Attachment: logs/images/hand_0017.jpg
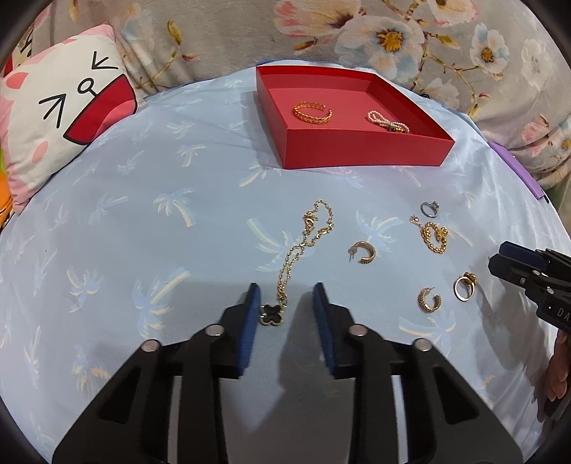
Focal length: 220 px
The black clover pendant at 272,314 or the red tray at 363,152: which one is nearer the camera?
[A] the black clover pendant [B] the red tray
[A] the black clover pendant
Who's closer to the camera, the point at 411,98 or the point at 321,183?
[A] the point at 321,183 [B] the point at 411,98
[A] the point at 321,183
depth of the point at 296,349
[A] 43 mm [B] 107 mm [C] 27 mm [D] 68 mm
[B] 107 mm
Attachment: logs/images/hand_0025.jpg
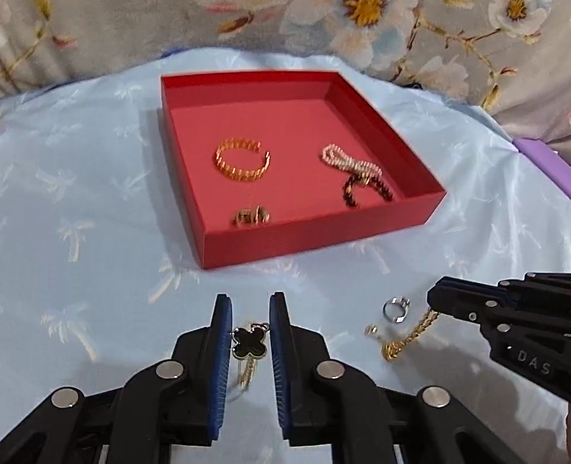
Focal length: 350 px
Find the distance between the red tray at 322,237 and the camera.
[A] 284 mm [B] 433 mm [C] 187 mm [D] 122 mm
[A] 284 mm
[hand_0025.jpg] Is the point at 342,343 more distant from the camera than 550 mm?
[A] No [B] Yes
[A] No
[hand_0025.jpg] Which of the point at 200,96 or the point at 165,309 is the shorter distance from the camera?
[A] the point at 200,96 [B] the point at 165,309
[B] the point at 165,309
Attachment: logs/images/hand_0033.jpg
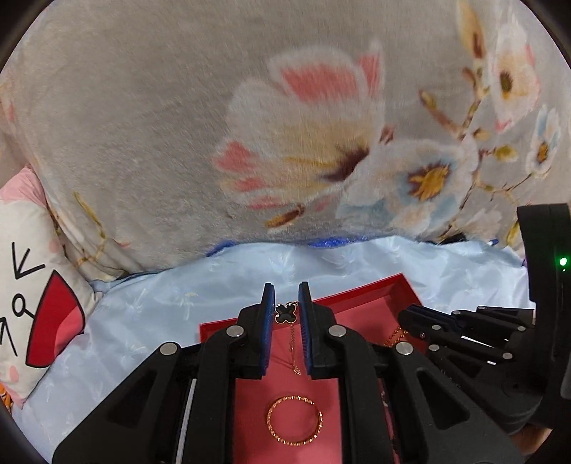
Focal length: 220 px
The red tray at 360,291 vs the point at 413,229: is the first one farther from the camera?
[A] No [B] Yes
[A] No
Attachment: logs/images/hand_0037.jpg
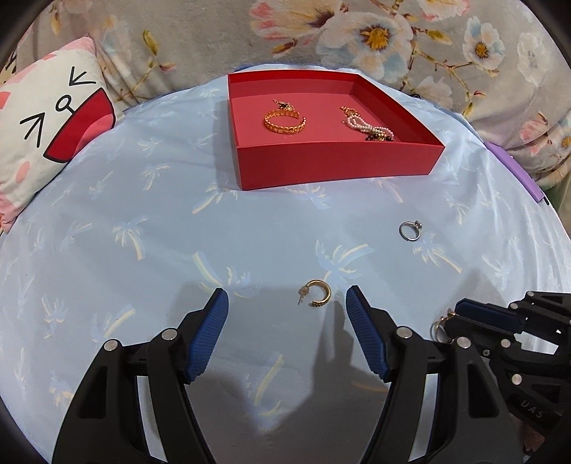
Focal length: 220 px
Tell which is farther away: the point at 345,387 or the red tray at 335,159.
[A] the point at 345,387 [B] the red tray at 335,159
[B] the red tray at 335,159
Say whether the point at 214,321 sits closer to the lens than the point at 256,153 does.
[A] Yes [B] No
[A] Yes
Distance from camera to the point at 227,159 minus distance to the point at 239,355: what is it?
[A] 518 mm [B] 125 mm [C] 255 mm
[B] 125 mm
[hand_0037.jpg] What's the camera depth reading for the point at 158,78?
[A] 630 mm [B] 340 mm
[B] 340 mm
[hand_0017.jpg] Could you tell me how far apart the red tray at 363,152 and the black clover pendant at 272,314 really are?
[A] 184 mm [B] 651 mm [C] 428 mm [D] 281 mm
[A] 184 mm
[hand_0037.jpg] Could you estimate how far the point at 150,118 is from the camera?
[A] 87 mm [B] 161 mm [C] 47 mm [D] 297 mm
[D] 297 mm
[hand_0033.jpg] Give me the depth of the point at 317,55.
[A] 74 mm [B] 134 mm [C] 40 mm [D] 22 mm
[B] 134 mm
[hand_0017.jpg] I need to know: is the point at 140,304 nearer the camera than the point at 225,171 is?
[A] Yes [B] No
[A] Yes
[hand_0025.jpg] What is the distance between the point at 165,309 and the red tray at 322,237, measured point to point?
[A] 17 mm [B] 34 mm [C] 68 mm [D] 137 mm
[D] 137 mm
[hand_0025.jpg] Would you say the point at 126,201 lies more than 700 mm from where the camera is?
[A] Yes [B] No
[B] No
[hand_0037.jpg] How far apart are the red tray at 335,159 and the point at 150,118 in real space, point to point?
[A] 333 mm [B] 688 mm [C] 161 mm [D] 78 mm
[A] 333 mm
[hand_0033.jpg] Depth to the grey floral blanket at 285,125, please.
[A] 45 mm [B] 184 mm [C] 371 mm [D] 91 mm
[B] 184 mm
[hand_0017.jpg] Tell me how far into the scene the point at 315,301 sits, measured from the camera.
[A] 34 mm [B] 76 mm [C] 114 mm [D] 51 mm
[C] 114 mm
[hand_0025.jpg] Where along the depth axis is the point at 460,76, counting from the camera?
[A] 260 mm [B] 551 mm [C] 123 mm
[B] 551 mm
